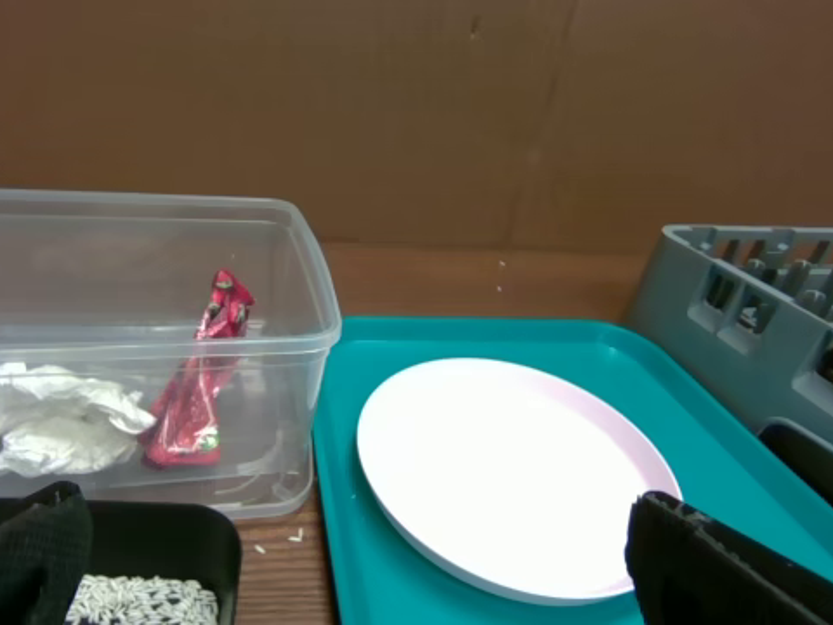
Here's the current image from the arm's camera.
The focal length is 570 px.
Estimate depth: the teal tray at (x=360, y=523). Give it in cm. 29.9 centimeters
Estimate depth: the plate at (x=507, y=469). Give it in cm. 33.6 centimeters
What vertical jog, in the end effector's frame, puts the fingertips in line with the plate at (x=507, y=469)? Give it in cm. down: 15.9 centimeters
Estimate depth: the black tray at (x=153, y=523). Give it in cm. 24.2 centimeters
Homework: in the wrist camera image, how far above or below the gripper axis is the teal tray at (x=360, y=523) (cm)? down: 15.9 centimeters
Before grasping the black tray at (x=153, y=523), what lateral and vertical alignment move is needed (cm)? left: 8.9 centimeters, then down: 11.5 centimeters
